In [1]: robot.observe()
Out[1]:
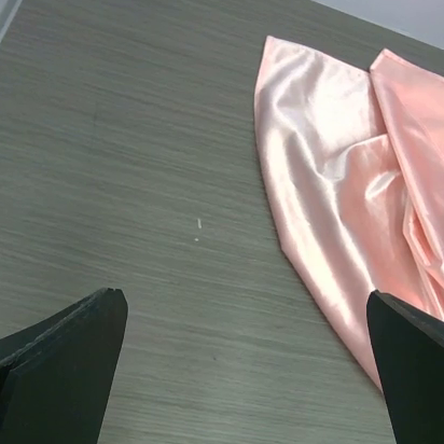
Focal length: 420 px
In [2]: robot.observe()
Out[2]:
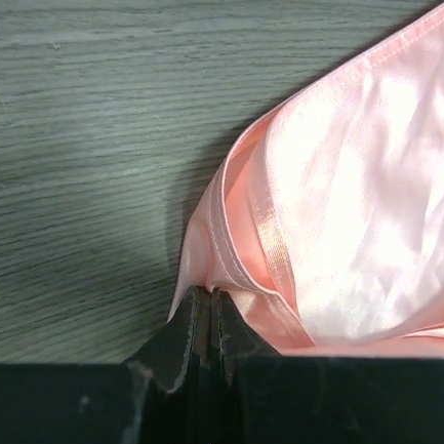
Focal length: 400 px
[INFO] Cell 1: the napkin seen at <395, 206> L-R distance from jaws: 17 cm to the right
